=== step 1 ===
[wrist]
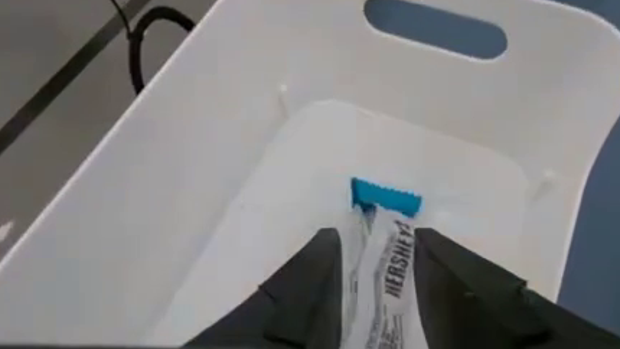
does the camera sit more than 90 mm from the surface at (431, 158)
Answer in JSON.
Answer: {"answer": true}
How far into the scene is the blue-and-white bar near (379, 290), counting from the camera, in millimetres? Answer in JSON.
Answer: {"answer_mm": 160}
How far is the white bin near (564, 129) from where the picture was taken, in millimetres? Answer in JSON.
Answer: {"answer_mm": 162}
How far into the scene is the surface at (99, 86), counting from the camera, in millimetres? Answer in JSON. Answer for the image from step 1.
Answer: {"answer_mm": 1446}
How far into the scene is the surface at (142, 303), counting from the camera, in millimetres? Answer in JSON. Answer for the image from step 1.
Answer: {"answer_mm": 170}
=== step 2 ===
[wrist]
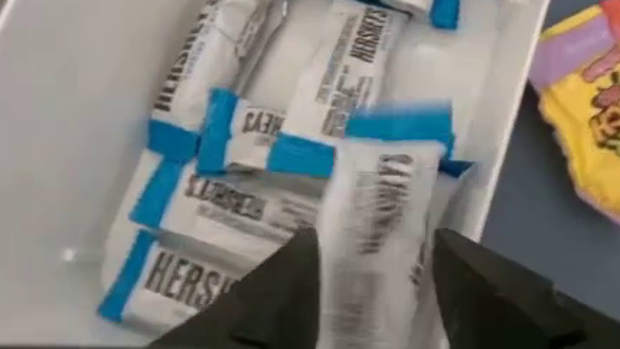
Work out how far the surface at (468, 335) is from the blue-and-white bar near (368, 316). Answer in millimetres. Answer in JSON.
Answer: {"answer_mm": 47}
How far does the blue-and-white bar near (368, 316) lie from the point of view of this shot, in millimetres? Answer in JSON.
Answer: {"answer_mm": 127}
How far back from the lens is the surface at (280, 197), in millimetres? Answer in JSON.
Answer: {"answer_mm": 151}
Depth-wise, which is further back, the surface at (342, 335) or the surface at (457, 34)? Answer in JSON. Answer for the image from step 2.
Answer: {"answer": "surface at (457, 34)"}
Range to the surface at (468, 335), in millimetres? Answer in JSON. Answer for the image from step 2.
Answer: {"answer_mm": 83}
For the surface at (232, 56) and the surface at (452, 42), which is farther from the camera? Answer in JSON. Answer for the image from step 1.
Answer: {"answer": "surface at (452, 42)"}
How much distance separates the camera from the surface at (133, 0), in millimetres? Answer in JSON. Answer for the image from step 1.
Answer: {"answer_mm": 1621}
